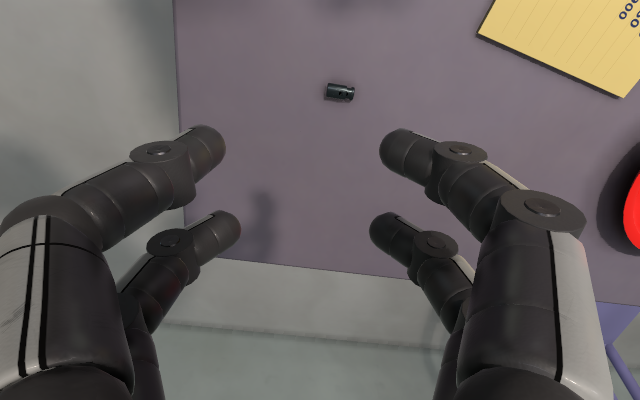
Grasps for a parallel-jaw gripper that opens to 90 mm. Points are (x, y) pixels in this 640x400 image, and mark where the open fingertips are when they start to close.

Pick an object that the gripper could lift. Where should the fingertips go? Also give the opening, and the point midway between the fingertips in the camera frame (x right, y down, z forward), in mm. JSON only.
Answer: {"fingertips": [[336, 107], [344, 72]], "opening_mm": 36, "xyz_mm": [21, -113, 354]}

